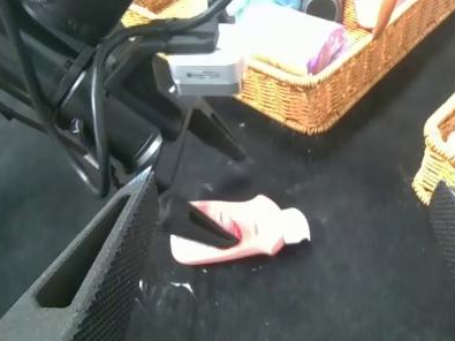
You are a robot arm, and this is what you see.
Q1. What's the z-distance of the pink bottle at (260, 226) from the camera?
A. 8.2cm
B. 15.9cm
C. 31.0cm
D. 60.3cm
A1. C

